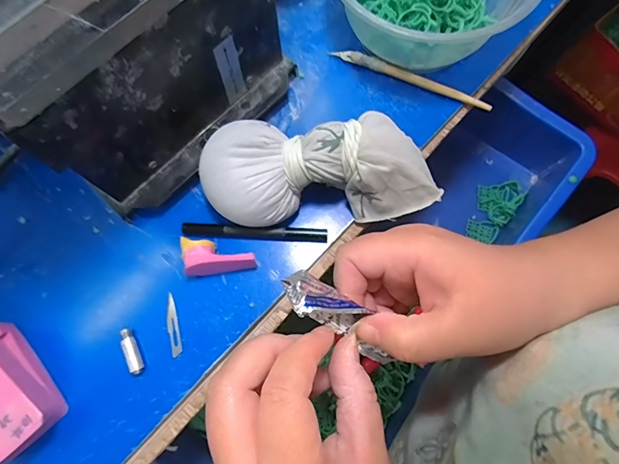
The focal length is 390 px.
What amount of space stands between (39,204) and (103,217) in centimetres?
4.7

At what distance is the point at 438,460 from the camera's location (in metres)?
0.217

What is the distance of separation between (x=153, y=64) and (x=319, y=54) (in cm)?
14.4

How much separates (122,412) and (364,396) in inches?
5.95

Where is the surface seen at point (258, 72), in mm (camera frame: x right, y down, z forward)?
(-35, -108, 262)

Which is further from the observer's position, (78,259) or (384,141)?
(78,259)

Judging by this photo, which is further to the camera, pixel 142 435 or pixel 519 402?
pixel 142 435

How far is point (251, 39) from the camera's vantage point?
9.23 inches

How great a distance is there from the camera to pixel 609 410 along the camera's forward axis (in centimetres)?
15.5

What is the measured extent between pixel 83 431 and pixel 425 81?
1.030 ft

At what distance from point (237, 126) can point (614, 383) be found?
21.6cm

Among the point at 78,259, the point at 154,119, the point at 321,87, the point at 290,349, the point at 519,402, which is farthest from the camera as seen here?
the point at 321,87

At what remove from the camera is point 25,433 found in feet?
0.663

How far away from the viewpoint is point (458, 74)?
28.4 cm

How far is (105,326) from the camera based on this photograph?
0.244 metres

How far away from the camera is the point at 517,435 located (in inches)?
6.84

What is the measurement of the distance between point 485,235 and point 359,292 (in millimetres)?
252

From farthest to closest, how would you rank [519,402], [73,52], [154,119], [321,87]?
[321,87]
[154,119]
[519,402]
[73,52]

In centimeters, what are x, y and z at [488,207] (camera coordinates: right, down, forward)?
(18.4, -2.5, 40.3)

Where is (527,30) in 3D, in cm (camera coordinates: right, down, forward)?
(16.4, -15.1, 29.3)

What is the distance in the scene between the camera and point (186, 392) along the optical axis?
0.232 m

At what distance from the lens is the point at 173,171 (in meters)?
0.253

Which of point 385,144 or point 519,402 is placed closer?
point 519,402
